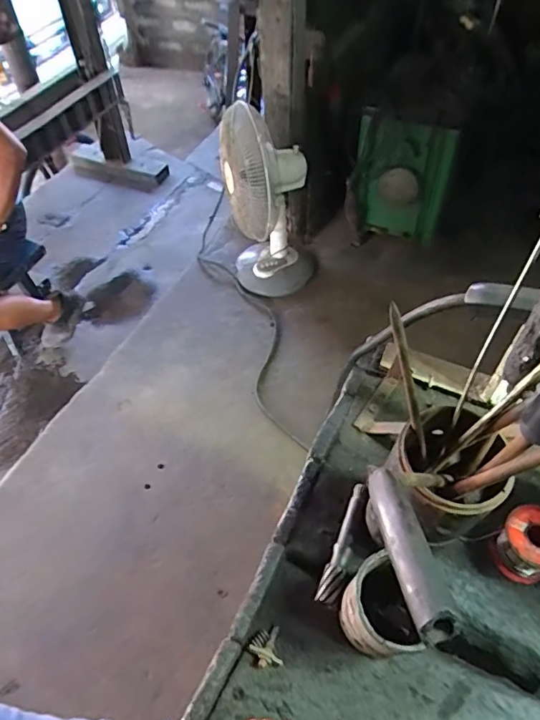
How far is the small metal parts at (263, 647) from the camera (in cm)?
44.0
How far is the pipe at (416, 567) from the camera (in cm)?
22.6
